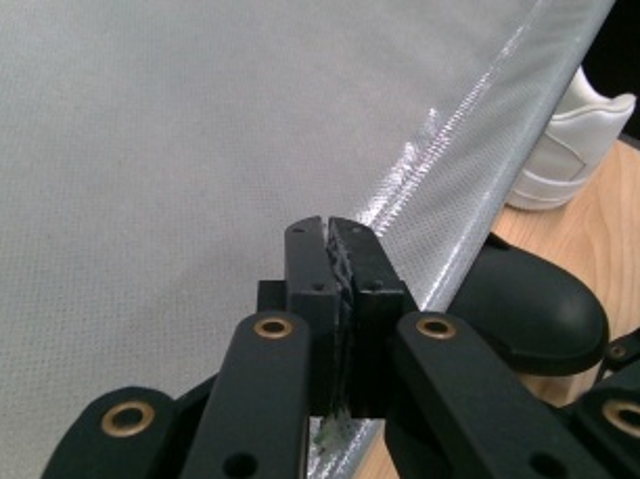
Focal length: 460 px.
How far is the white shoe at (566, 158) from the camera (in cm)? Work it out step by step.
Actual span ≈ 9.3 cm
Edges: (538, 208), (601, 97)
Span in pixels = √((601 − 538)² + (208 − 97)²) = 128 px
Depth = focal length × actual span / span in pixels = 460 × 9.3 / 128 = 33.4 cm
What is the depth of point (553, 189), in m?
0.364
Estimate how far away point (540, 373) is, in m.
0.279
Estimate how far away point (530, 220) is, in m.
0.389
